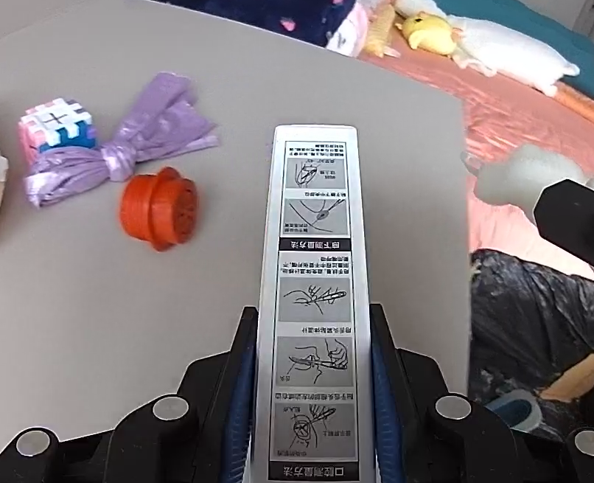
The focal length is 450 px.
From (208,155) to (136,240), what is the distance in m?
0.093

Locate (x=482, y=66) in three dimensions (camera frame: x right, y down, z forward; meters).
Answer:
(0.656, -0.616, 1.433)

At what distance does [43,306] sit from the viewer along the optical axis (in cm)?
19.8

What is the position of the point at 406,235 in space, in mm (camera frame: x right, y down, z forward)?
(73, -4, 299)

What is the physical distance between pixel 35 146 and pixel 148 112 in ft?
0.288

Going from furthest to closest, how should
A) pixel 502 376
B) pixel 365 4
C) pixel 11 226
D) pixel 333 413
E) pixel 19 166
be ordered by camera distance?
pixel 365 4 > pixel 502 376 > pixel 19 166 > pixel 11 226 > pixel 333 413

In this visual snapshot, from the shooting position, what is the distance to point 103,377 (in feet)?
0.604

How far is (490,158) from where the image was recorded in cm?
100.9

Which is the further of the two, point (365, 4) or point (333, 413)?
point (365, 4)

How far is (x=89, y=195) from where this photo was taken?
256 mm

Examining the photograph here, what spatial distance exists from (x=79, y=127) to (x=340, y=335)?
8.52 inches

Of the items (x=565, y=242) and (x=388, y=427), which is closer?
(x=388, y=427)

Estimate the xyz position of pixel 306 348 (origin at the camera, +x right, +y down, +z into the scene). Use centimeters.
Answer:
(0.2, 2.4, 10.2)

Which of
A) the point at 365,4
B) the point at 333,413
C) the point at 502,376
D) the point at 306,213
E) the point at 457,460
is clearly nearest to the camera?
the point at 457,460

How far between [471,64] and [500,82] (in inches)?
4.78

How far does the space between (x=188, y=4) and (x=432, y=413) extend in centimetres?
67.0

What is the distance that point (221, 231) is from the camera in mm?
262

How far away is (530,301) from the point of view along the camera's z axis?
45.2cm

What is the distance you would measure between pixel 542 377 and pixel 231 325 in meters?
0.513

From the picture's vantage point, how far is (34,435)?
67 mm

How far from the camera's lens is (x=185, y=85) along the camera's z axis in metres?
0.332

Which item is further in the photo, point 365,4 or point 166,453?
point 365,4

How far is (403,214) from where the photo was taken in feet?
1.031
